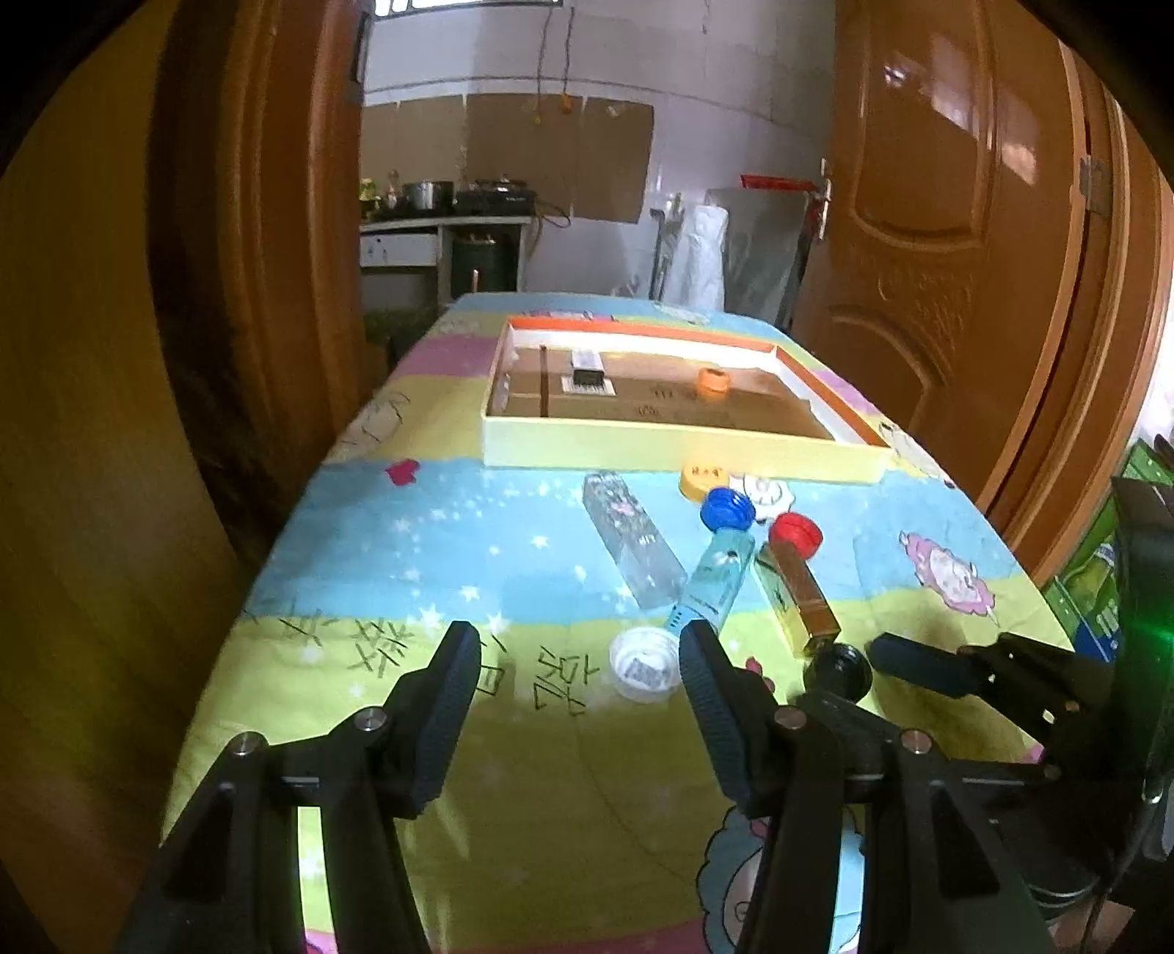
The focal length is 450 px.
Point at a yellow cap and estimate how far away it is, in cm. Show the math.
Location: (698, 478)
Endpoints: (679, 483), (728, 483)
Span in the image = 728 - 679 = 49 px
Actual span ≈ 2.9 cm
Distance = focal length × actual span / span in the image = 450 × 2.9 / 49 = 26.6 cm
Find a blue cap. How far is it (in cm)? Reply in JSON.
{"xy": [727, 508], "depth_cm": 23.8}
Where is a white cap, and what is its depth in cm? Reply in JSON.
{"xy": [646, 667], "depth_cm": 15.9}
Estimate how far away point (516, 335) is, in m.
0.427
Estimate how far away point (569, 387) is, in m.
0.350
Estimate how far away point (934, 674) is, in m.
0.137
